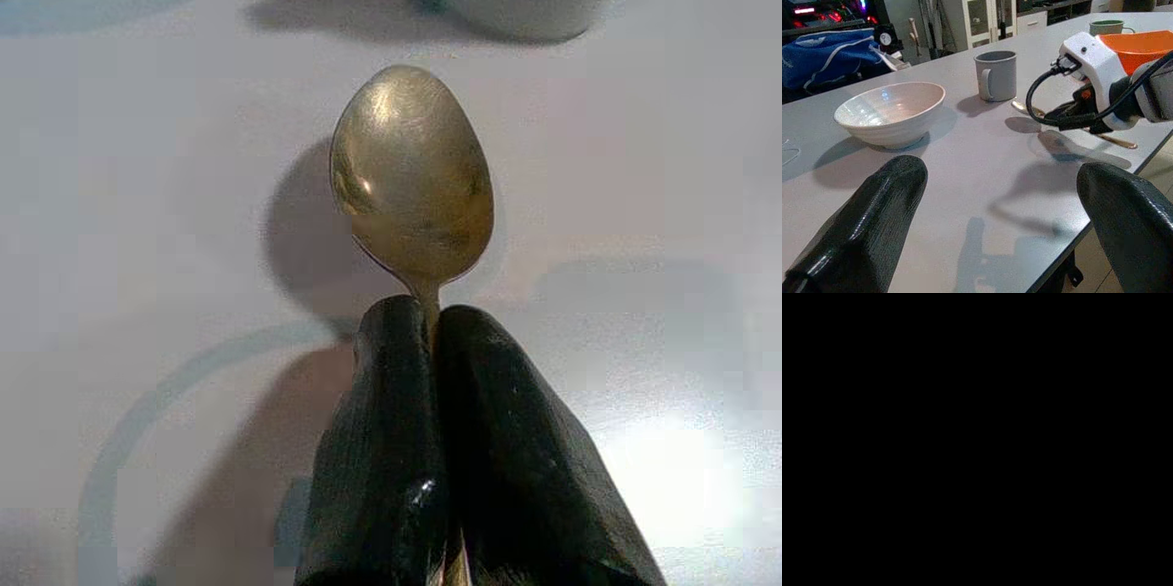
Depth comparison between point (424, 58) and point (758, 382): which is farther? I think point (424, 58).
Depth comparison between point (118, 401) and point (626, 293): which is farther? I think point (626, 293).
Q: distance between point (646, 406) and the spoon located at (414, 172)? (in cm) That's roughly 7.6 cm.
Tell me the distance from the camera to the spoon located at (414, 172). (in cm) Depth: 12.0 cm.
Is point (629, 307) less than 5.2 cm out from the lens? no
